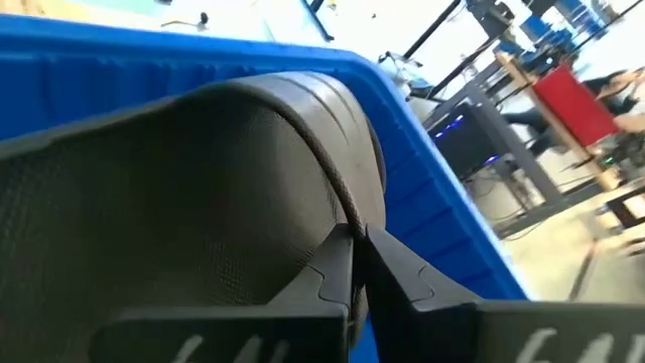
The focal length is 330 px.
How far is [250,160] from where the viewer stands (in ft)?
0.516

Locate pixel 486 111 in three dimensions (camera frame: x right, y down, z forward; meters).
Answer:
(1.268, -0.571, 2.607)

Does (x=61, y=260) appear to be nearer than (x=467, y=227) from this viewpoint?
Yes

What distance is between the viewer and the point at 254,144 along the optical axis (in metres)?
0.156

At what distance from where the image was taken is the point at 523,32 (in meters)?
2.847

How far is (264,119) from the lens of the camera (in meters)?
0.154

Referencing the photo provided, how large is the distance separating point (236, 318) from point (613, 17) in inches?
157.44

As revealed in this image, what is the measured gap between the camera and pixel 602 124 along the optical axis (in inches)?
89.90

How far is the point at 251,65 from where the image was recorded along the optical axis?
0.860ft

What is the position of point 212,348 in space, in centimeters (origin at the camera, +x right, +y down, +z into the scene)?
(-1.3, 1.8, 3.6)

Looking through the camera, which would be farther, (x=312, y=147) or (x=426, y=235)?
(x=426, y=235)

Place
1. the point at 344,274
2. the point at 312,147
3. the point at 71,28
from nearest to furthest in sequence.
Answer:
the point at 344,274, the point at 312,147, the point at 71,28

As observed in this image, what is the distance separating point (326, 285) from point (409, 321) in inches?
0.67

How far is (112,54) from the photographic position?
19.8 centimetres

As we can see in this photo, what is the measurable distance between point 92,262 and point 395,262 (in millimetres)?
138

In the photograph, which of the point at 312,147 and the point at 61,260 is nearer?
the point at 312,147

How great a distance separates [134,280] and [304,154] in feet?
0.323

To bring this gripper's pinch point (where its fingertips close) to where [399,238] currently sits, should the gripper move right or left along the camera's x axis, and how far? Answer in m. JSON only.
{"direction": "right", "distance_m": 0.068}

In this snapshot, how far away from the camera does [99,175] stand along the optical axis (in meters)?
0.140

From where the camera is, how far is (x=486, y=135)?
261.0 cm

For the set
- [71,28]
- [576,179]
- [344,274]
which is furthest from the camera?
[576,179]

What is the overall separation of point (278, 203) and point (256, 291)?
4.2cm

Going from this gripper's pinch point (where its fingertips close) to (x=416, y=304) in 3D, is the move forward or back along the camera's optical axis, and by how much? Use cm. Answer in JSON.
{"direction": "back", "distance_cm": 5.0}

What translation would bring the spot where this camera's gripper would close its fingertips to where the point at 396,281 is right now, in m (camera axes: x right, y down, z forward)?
(0.004, 0.002, -0.041)

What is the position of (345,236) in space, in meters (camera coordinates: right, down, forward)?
(0.005, 0.015, 0.094)

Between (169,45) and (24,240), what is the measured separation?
144mm

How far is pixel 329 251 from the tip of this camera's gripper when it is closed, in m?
0.028
